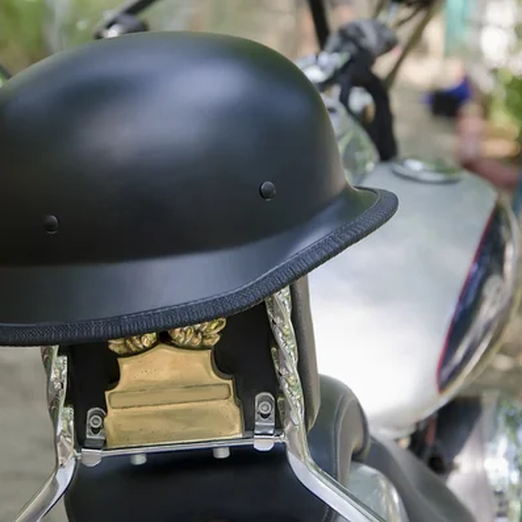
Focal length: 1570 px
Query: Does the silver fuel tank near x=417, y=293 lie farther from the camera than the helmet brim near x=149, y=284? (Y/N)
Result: Y.
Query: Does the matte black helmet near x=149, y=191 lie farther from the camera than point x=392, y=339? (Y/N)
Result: N.
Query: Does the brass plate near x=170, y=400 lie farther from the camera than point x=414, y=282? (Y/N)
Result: N.
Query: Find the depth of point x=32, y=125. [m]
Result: Looks like 1.050 meters.
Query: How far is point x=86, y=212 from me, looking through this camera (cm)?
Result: About 103.8 centimeters from the camera.
